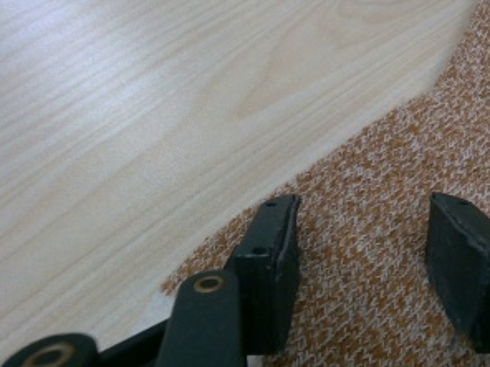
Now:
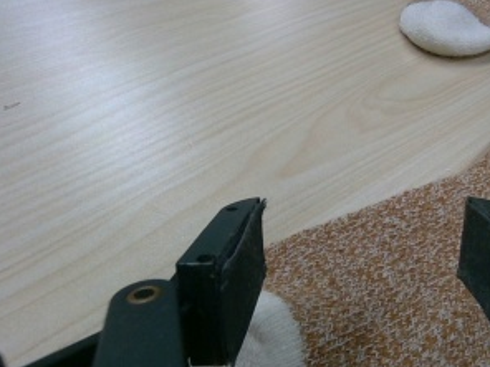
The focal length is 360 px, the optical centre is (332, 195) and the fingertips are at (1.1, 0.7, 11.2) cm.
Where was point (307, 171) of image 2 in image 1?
[270, 105]
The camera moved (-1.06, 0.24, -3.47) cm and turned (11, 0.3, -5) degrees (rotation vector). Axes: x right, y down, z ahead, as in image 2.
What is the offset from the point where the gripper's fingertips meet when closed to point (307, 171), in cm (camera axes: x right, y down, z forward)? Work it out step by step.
Match in image 1: (270, 105)
Lens distortion: small
Without the rotation = (270, 105) rotated by (-11, -0.3, 5) degrees = (275, 171)
Parallax in x = 275 - 307 = -32 px
Pixels from centre = 275 - 332 = -57 px
Depth = (focal length * move right - pixels from centre * move ahead) / parallax = (360 * (-1.06) - (-57) * (-3.47)) / (-32) = (-381.6 - 197.79) / (-32) = -579.39 / (-32) = 18.1 cm
Right of the camera = (x - centre x) * depth / focal length = (307 - 332) * 18.1 / 360 = -1.3 cm
Down from the camera = (y - centre y) * depth / focal length = (171 - 195) * 18.1 / 360 = -1.2 cm
Offset = (right, down, depth) - fingertips = (-1.3, -1.2, 18.1) - (1.1, 0.7, 11.2) = (-2.4, -1.9, 6.9) cm
If I closed now, would that point be between the fingertips? no
